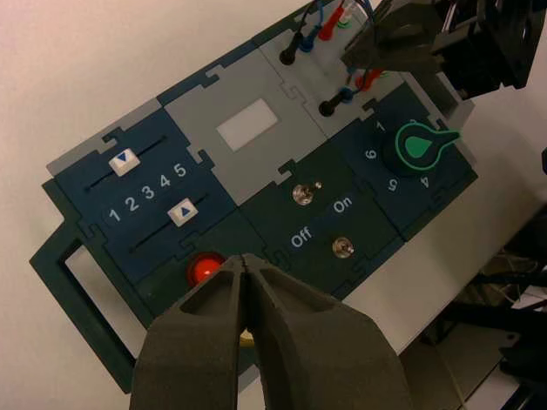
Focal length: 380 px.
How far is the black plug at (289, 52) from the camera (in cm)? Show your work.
True size ≈ 2.8 cm
Opposite edges: (282, 63), (303, 36)
Size in the image = √((303 - 282)² + (63 - 36)²) = 34 px
Distance = focal length × true size / size in the image = 380 × 2.8 / 34 = 31.3 cm
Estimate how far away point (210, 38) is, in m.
0.412
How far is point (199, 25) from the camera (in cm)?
41.2
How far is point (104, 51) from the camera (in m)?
0.388
